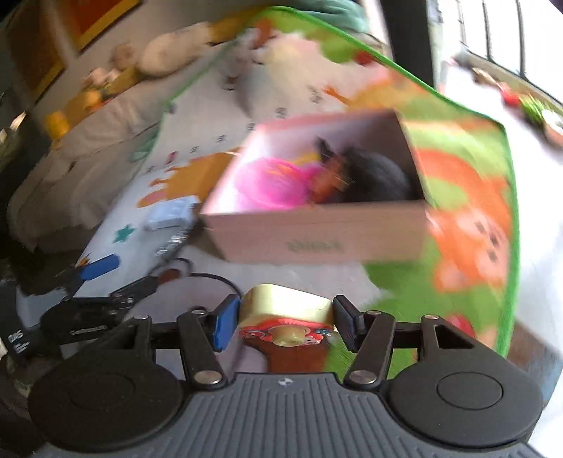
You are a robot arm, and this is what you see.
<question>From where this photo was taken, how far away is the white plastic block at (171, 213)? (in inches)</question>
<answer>13.9</answer>
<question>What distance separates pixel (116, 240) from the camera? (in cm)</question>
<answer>37.9</answer>
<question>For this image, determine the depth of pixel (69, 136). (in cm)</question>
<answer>138.4</answer>
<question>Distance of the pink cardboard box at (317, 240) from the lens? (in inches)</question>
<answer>8.7</answer>
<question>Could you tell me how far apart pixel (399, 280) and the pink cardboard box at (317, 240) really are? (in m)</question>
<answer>0.081</answer>
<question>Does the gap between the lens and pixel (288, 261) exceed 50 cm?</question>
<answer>nope</answer>
